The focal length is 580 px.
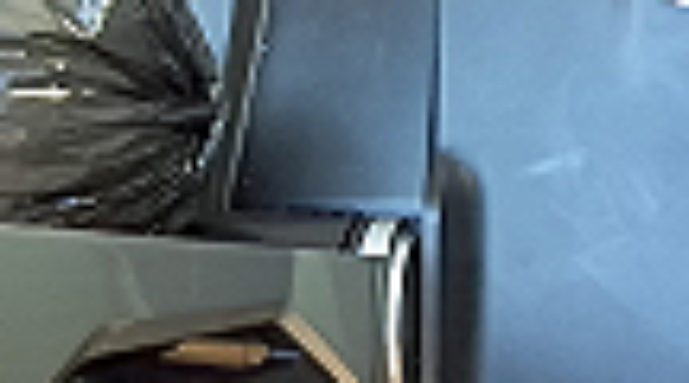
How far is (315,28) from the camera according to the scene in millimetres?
583

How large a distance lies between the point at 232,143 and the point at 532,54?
0.293m

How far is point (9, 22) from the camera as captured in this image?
0.879 feet

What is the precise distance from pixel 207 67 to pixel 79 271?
237mm

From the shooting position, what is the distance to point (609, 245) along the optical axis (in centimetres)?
38.2

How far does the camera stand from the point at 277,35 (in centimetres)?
60.2

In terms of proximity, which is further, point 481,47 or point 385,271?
point 481,47

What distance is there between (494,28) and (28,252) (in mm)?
388

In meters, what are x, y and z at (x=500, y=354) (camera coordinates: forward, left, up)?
(0.387, -0.105, -0.109)

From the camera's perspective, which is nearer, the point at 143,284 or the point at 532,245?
the point at 143,284

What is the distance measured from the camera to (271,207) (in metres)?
0.534

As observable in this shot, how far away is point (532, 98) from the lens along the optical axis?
419 millimetres

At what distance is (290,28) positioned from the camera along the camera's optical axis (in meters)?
0.597

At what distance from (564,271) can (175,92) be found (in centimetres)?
27.6

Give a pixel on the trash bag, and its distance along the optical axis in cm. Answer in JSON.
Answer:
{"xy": [9, 60], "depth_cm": 26.7}

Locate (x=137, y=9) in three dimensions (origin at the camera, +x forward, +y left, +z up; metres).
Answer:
(0.309, 0.111, 0.098)

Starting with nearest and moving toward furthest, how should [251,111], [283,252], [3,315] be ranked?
1. [3,315]
2. [283,252]
3. [251,111]

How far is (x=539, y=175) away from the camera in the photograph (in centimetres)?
40.5
